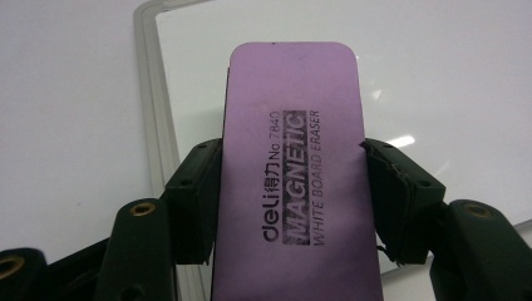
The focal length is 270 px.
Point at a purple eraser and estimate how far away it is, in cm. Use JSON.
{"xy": [296, 253], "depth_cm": 7.6}
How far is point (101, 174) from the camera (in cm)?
16.6
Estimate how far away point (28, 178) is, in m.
0.167
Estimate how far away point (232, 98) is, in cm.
9.4
